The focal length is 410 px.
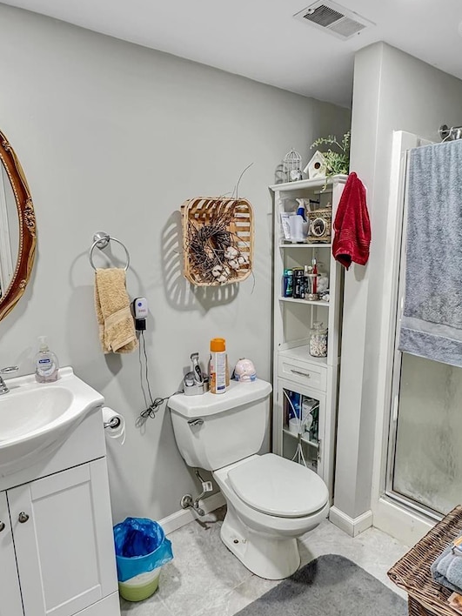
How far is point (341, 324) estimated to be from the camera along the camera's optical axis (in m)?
2.07

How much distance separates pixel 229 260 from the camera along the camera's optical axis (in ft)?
6.65

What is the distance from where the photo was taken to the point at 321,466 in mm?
2204

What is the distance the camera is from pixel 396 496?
207 centimetres

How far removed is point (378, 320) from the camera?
1981 mm

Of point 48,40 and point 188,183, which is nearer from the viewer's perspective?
point 48,40

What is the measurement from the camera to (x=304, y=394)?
2.23 meters

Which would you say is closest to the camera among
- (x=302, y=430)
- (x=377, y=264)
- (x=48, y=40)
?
(x=48, y=40)

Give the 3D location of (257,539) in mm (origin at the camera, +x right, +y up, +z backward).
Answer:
(116, -1030, -1787)

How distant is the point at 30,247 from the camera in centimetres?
154

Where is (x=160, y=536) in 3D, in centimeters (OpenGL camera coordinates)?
(-31, -99, -173)

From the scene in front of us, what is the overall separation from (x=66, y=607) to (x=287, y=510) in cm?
86

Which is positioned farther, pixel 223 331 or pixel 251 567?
pixel 223 331

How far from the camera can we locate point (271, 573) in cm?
176

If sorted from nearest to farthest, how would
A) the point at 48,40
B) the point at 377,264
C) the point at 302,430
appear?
the point at 48,40
the point at 377,264
the point at 302,430

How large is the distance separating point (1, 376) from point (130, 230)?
0.78m

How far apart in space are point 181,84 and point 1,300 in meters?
1.21

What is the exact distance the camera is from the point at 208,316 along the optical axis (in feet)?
6.90

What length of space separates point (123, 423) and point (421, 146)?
1824 millimetres

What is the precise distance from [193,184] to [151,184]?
220 mm

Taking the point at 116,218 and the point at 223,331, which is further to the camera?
the point at 223,331

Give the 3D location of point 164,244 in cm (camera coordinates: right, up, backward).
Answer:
(-31, 29, -190)

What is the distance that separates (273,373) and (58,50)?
1.83 meters
